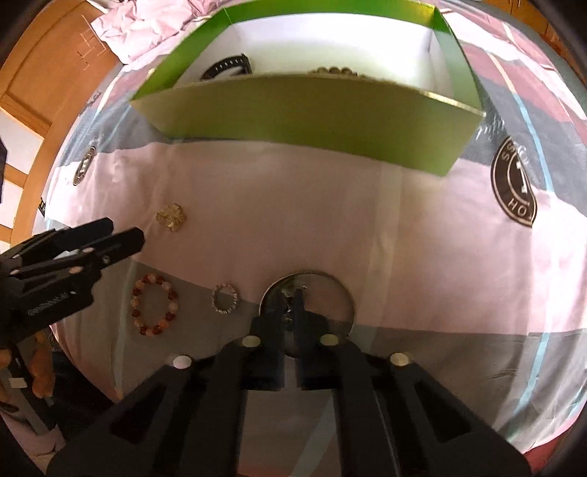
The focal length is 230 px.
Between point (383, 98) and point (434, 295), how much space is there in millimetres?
118

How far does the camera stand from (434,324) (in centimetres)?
11.4

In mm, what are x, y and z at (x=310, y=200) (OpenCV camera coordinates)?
(14, -27, 152)

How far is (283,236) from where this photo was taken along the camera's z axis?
0.495 feet

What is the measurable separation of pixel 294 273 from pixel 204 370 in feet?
0.29

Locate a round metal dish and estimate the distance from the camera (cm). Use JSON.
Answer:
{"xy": [330, 290], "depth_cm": 13.6}

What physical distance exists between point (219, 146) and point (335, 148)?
0.338 ft

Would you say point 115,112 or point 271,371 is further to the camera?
point 115,112

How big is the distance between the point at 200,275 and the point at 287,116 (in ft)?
0.42

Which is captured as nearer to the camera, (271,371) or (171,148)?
(271,371)

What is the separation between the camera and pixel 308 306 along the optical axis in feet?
0.45

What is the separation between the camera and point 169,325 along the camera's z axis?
0.15 meters

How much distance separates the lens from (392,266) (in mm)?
130

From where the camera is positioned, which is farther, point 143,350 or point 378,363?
point 143,350

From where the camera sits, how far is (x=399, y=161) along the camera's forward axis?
0.14m

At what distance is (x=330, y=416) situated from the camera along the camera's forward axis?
0.11 metres

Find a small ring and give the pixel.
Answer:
(224,298)

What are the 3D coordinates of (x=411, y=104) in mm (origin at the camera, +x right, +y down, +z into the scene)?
(61, -68, 87)

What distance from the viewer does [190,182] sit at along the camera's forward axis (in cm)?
18.2
